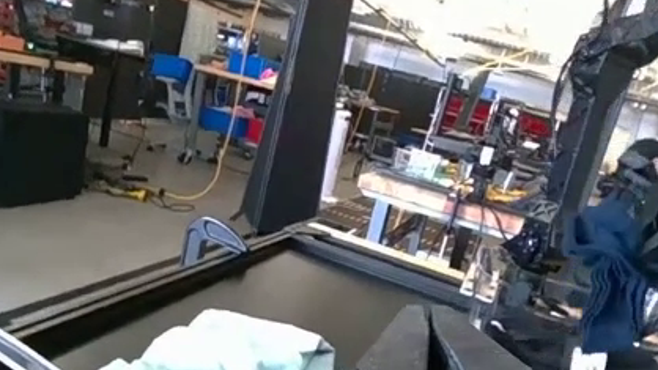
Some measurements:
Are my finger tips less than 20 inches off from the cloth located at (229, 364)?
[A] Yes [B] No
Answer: [A] Yes
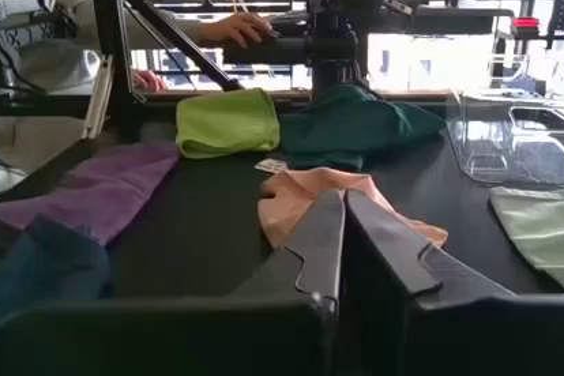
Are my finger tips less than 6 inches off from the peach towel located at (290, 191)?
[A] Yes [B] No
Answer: [B] No
